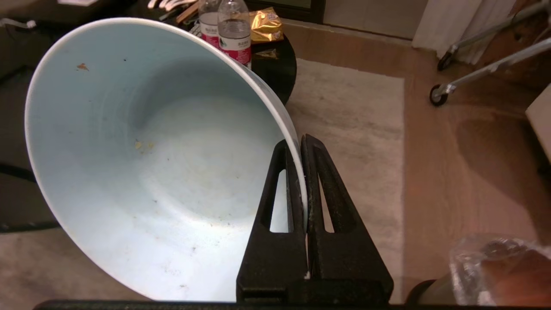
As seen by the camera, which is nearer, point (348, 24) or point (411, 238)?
point (411, 238)

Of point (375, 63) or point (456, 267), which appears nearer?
point (456, 267)

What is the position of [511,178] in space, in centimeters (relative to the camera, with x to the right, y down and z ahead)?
(90.2, 7.6, 105.6)

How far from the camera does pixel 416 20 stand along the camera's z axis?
1.754 metres

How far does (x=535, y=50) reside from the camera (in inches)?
40.40

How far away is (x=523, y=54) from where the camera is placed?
1.048 m

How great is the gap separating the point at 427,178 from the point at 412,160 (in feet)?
0.297

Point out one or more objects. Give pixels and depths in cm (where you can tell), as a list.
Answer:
- dish (150, 163)
- trash bin (495, 266): 61.5 cm

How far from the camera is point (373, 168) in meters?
1.045

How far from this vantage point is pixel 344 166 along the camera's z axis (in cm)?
104.6

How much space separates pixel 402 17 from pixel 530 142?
3.445ft

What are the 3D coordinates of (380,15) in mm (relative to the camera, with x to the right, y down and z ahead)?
(677, -928, 1787)

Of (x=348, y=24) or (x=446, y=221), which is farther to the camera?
(x=348, y=24)

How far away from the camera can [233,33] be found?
0.535m

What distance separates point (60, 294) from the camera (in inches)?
28.37

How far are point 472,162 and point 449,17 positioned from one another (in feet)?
3.020

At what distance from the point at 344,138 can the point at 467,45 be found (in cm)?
93.5

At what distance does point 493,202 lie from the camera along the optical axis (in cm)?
97.8
